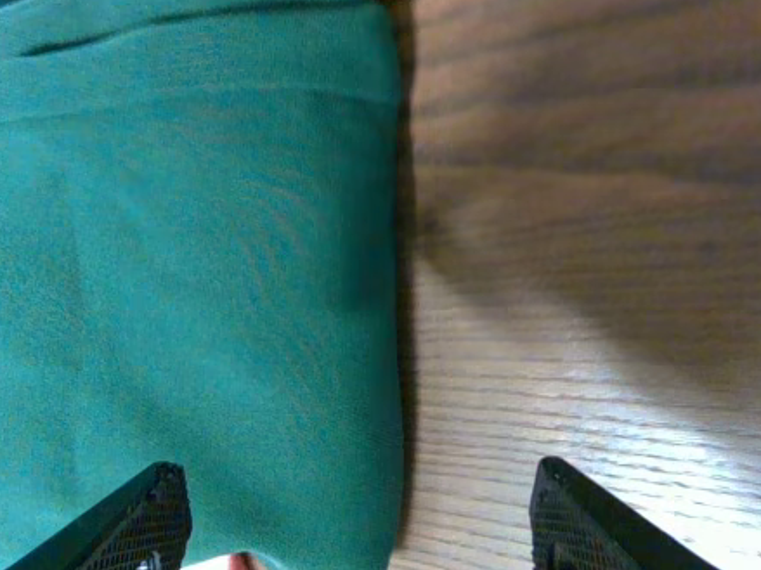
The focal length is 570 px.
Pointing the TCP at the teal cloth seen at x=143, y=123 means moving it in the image up.
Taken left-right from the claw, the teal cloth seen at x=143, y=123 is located 4.7 centimetres to the left.
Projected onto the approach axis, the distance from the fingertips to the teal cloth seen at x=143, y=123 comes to 6.5 centimetres.
